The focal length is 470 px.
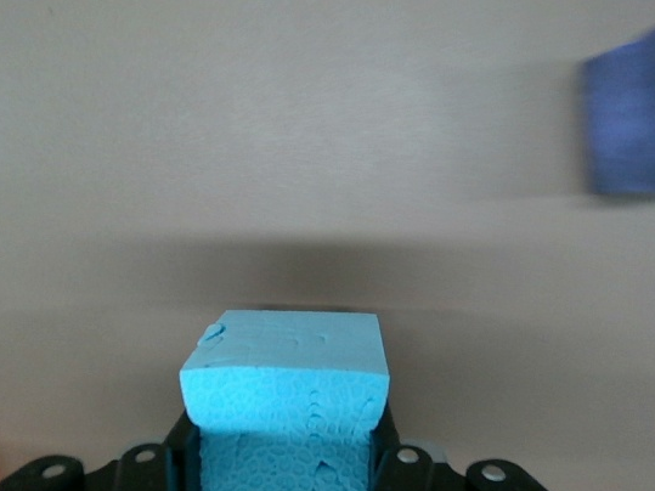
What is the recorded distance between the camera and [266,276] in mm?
225

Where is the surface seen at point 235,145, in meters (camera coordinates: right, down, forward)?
(-0.043, -0.047, 0.218)

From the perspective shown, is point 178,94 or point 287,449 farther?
point 178,94

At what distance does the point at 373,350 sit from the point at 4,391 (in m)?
0.199

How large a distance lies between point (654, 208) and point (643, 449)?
12.0cm

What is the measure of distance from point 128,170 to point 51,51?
6.4 cm

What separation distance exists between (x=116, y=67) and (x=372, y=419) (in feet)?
0.620

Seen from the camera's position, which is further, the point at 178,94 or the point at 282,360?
the point at 178,94

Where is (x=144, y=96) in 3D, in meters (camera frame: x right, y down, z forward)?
(-0.085, -0.069, 0.215)

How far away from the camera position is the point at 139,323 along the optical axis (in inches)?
8.97

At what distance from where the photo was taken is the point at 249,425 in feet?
0.437

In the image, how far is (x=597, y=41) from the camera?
0.697ft

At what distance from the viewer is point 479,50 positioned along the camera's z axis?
21.3cm

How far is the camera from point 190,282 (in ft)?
0.740

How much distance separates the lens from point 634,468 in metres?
0.238

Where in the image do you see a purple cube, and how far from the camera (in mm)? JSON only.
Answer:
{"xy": [647, 111], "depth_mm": 174}

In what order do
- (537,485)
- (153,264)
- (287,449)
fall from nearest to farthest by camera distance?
(537,485)
(287,449)
(153,264)

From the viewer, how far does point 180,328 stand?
0.749 feet
